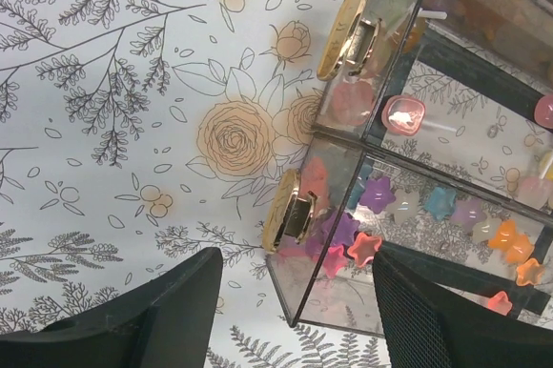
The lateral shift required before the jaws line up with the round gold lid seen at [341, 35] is 1.9 centimeters to the right.
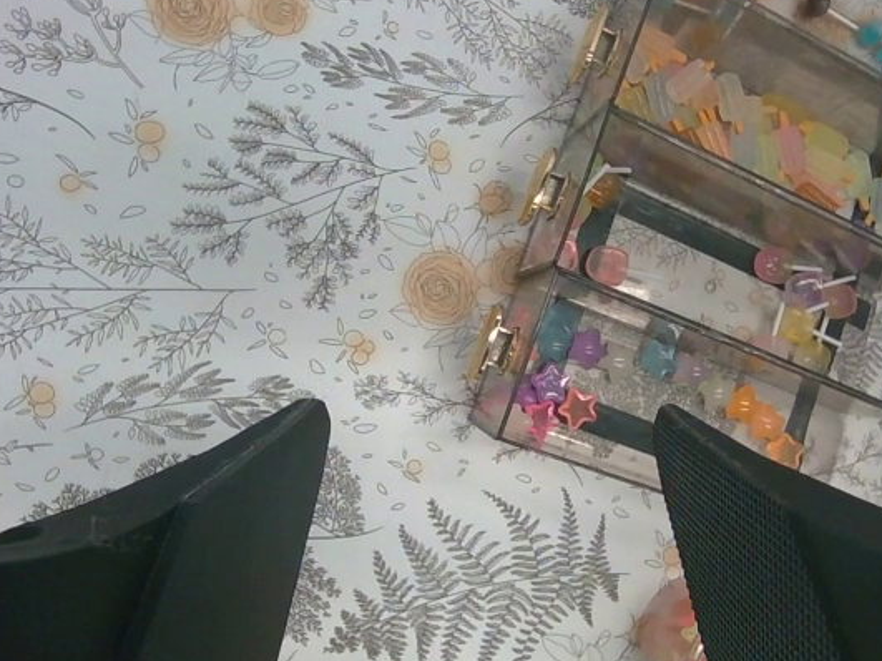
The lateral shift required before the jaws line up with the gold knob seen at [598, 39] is 5.4 centimeters to the right.
